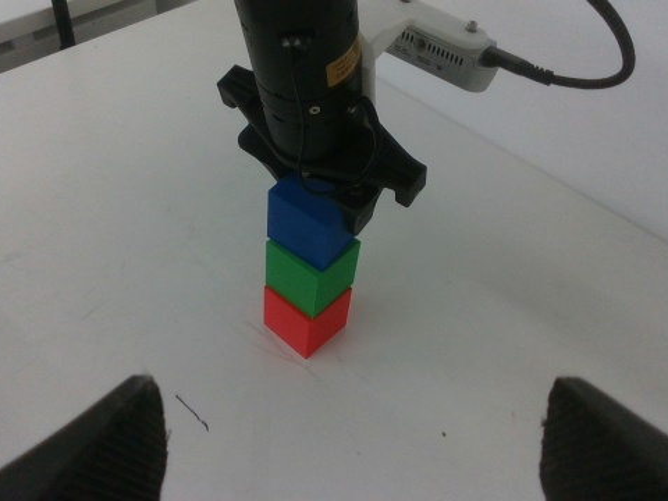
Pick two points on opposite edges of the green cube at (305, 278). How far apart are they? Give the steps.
Physical size: about 6.6 cm
Opposite edges: (266, 278), (352, 278)
Size in pixels = 352 - 266 = 86 px
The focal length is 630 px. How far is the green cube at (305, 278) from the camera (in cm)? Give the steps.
Depth = focal length * physical size / size in pixels = 630 * 6.6 / 86 = 48.3 cm
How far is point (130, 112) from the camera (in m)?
0.703
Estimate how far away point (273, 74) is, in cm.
29.3
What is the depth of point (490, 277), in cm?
58.6
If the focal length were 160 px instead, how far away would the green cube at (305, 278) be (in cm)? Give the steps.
Depth = focal length * physical size / size in pixels = 160 * 6.6 / 86 = 12.3 cm
